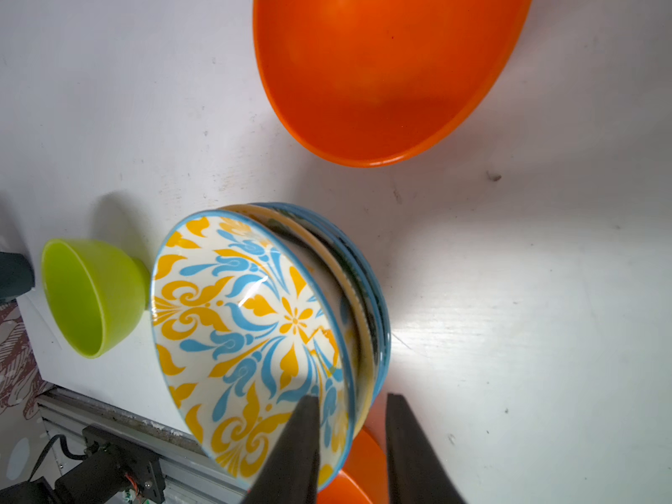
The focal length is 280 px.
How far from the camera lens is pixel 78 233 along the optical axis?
1.213 ft

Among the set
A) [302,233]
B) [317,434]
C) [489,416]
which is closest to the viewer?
[317,434]

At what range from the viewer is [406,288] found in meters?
0.18

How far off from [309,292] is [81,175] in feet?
1.14

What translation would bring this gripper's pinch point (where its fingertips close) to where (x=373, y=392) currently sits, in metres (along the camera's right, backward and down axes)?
(0.010, -0.019, 0.004)

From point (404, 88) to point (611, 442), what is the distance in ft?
0.67

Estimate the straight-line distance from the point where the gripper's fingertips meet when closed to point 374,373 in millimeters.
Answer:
22

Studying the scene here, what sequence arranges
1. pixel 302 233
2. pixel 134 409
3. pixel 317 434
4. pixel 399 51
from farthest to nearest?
1. pixel 134 409
2. pixel 399 51
3. pixel 302 233
4. pixel 317 434

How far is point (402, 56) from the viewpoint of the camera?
0.15 metres

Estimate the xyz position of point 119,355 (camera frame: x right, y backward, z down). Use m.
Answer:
(-0.282, -0.385, 0.126)

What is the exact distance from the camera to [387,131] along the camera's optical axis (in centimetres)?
13.0

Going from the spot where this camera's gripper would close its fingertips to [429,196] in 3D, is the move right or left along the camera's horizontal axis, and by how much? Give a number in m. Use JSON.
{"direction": "right", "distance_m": 0.050}

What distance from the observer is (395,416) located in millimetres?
82

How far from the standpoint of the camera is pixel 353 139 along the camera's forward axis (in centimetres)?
13.1

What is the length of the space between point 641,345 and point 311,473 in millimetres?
163

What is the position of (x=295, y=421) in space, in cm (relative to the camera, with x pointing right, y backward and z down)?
(-1.1, -8.1, 4.5)

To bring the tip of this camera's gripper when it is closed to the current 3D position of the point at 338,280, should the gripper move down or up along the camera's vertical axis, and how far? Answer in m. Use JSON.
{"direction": "up", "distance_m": 0.040}

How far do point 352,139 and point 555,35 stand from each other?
10.1cm

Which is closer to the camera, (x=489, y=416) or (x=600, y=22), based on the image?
(x=600, y=22)

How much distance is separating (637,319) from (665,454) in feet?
0.22

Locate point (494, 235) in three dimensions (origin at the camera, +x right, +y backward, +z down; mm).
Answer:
(86, -150, -8)

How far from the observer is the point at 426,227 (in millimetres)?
166

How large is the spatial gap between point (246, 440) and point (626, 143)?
0.730 feet

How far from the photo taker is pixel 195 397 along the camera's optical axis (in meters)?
0.16

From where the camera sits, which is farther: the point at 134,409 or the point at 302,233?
the point at 134,409

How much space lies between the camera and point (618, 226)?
0.409 ft
